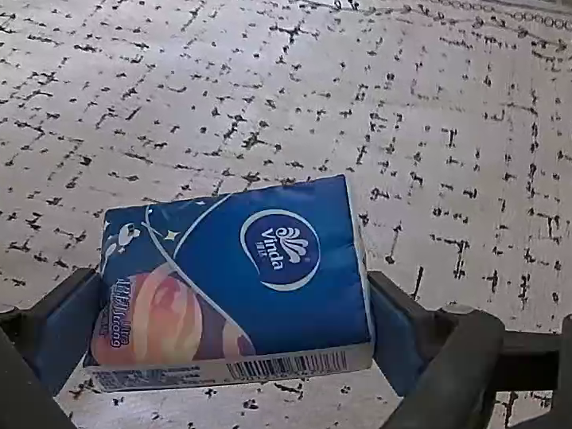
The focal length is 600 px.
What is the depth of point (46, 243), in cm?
35.4
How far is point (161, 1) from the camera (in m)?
0.583
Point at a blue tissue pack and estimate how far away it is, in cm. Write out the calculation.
Location: (250, 286)
Opposite edges: (102, 303), (365, 271)
Span in the image = √((365 - 102)² + (303 - 271)²) = 265 px
Physical span ≈ 5.9 cm
Depth = focal length × physical span / span in the image = 600 × 5.9 / 265 = 13.4 cm
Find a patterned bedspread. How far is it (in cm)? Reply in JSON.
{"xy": [532, 160], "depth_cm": 37.2}
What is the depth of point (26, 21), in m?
0.574
